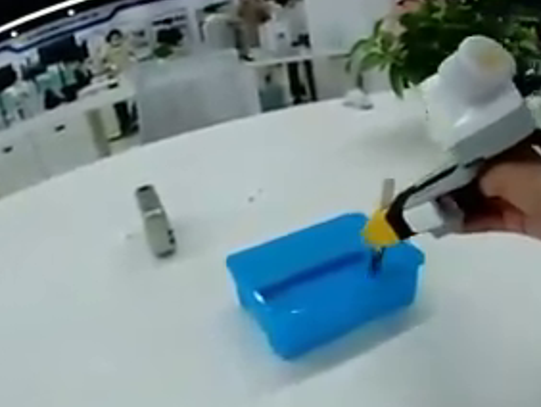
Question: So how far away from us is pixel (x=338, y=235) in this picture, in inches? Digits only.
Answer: 17.9

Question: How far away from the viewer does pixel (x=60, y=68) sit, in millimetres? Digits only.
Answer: 4141

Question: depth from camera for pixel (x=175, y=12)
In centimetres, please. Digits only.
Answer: 469.3

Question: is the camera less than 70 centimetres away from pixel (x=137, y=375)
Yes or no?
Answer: yes

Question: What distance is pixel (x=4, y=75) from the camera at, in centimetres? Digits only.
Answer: 369.3

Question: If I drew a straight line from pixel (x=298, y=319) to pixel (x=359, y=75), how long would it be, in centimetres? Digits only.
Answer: 59.0

